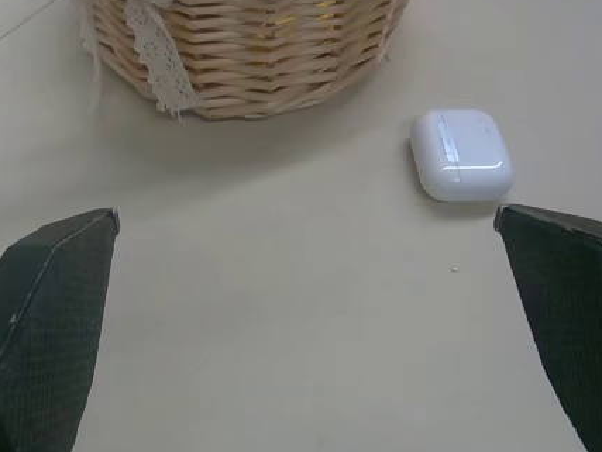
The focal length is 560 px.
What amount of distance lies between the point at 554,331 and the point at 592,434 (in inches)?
0.58

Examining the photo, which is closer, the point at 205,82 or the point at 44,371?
the point at 44,371

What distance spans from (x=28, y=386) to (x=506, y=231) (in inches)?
3.21

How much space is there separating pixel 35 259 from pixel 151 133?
0.23 metres

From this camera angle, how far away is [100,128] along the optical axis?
0.29 m

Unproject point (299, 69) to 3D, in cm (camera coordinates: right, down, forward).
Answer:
(-0.1, -7.2, 25.6)

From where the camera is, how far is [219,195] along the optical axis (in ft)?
0.88

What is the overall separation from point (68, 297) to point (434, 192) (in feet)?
0.72

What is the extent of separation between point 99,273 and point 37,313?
2.5 cm

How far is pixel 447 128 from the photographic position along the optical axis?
0.28 m

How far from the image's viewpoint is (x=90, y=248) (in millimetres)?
84

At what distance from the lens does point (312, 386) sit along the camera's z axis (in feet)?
0.71

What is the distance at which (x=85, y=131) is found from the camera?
0.29 m

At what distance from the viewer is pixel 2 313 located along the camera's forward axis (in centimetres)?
6.0

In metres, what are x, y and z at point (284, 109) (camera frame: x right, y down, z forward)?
(-0.009, -0.060, 0.285)

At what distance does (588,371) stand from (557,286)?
0.01m

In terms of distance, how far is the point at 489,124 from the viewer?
0.28 m

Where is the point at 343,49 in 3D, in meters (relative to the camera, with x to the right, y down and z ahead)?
(0.019, -0.082, 0.259)

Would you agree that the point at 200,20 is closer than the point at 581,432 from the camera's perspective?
No

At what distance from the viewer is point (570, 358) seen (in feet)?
0.28

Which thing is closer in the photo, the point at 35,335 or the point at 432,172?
the point at 35,335
